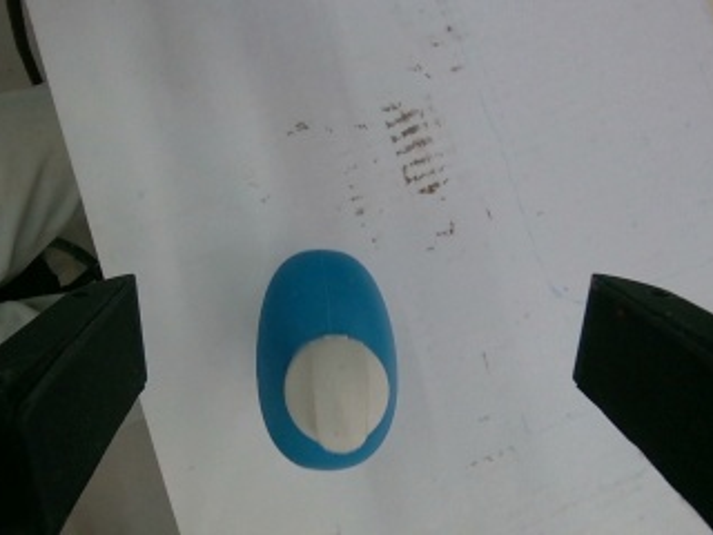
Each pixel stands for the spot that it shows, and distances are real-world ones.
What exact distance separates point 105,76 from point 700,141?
1.477 ft

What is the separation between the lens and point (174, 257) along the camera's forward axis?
32.7cm

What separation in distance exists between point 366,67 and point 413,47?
0.129ft

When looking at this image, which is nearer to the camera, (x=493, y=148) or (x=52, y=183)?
(x=493, y=148)

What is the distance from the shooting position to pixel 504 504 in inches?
13.81

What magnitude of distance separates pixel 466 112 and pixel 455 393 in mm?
206

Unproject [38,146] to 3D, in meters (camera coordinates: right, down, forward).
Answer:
(-0.307, -0.118, 0.441)

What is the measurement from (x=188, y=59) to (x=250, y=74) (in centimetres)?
4.6

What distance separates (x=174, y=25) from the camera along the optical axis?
33.9 cm

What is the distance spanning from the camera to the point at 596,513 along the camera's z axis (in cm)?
36.1

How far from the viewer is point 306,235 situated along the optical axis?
1.124 feet

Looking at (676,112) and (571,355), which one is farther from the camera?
(676,112)

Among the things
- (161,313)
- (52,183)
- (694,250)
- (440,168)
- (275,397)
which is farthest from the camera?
(52,183)

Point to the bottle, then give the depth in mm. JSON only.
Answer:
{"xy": [326, 353], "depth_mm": 149}

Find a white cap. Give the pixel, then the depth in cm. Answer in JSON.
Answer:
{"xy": [335, 393], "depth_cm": 14.3}

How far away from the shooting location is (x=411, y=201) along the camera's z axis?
14.03 inches

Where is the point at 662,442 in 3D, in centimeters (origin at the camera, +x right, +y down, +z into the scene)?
(4.9, 2.8, 8.1)

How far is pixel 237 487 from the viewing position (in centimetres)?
32.2

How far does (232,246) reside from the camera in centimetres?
33.4
